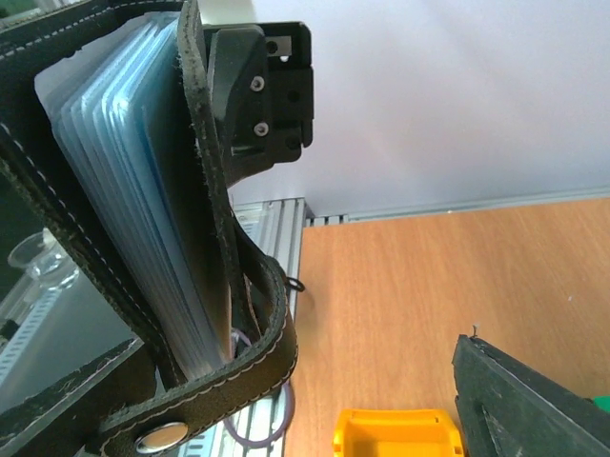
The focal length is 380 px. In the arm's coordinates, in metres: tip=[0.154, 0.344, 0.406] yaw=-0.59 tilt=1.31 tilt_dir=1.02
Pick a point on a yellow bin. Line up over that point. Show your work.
Yellow bin: pixel (424, 432)
Going straight down, the gripper lands: below the picture
Offset right in the picture: about 0.077 m
Offset up in the picture: about 0.107 m
Picture right, in the arm's axes = (cos(yaw), sin(yaw)) = (cos(-0.59), sin(-0.59)) = (0.831, -0.556)
Picture up, in the arm's axes = (-sin(yaw), cos(yaw)) = (0.556, 0.831)
Move = offset right * picture right + offset up * picture up = 0.077 * (0.831, -0.556) + 0.107 * (0.556, 0.831) = (0.123, 0.046) m
Goal = tip + move = (0.154, 0.344) + (0.123, 0.046) = (0.277, 0.390) m
Distance to move = sqrt(0.123^2 + 0.046^2) = 0.131 m
Lined up to begin with (within 0.02 m)? 0.131 >= 0.02, so no
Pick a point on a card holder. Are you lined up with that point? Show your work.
Card holder: pixel (32, 161)
Going straight down, the gripper lands: below the picture
Offset right in the picture: about -0.034 m
Offset up in the picture: about 0.000 m
Picture right, in the arm's axes = (cos(yaw), sin(yaw)) = (cos(-0.59), sin(-0.59)) = (0.831, -0.556)
Picture up, in the arm's axes = (-sin(yaw), cos(yaw)) = (0.556, 0.831)
Move = offset right * picture right + offset up * picture up = -0.034 * (0.831, -0.556) + 0.000 * (0.556, 0.831) = (-0.028, 0.019) m
Goal = tip + move = (0.154, 0.344) + (-0.028, 0.019) = (0.126, 0.363) m
Distance to move = sqrt((-0.028)^2 + 0.019^2) = 0.034 m
Lined up (within 0.02 m)? 0.034 >= 0.02, so no
